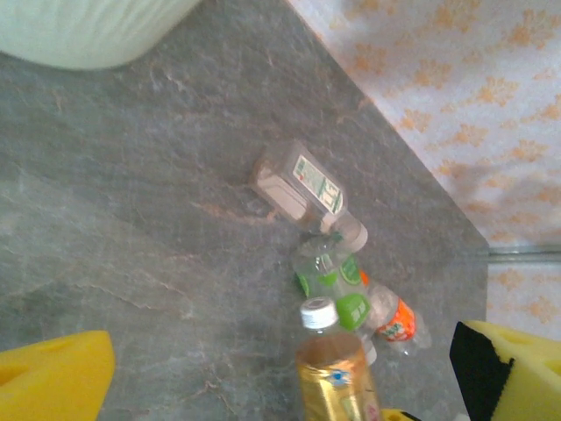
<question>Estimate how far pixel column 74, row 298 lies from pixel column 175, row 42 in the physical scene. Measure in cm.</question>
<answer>About 25.1 cm</answer>
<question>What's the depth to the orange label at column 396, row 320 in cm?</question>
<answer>About 43.7 cm</answer>
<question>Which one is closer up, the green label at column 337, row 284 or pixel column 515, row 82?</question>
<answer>The green label at column 337, row 284</answer>
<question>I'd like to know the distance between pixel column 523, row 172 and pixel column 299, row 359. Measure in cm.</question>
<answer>About 55.4 cm</answer>
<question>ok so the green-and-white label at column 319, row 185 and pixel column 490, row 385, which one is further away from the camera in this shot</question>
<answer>The green-and-white label at column 319, row 185</answer>
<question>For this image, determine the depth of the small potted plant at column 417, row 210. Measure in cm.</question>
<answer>Can't see any small potted plant</answer>
